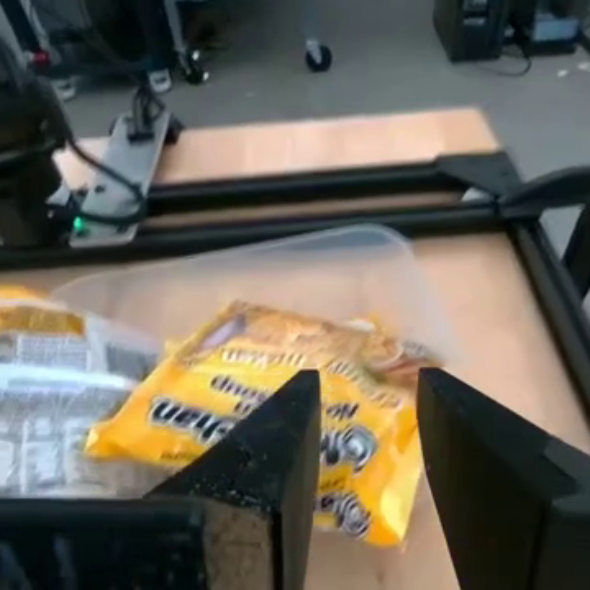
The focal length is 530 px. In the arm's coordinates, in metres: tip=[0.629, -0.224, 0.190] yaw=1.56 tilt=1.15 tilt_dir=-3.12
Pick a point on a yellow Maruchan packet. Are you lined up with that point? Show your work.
Yellow Maruchan packet: pixel (238, 359)
Where the gripper would land if lowered straight down: below the image
Offset right in the image ≈ -0.052 m
Offset up in the image ≈ 0.088 m
Image right, in the arm's axes = (cos(yaw), sin(yaw)) = (cos(1.56), sin(1.56)) = (0.011, 1.000)
Image up, in the arm's axes = (-sin(yaw), cos(yaw)) = (-1.000, 0.011)
Move = offset right × image right + offset up × image up = -0.052 × (0.011, 1.000) + 0.088 × (-1.000, 0.011) = (-0.089, -0.051) m
Goal = tip + move = (0.629, -0.224) + (-0.089, -0.051) = (0.540, -0.275) m
Distance to move = √((-0.089)² + (-0.051)²) = 0.103 m
Lined up (within 0.02 m)? 0.103 ≥ 0.02, so no
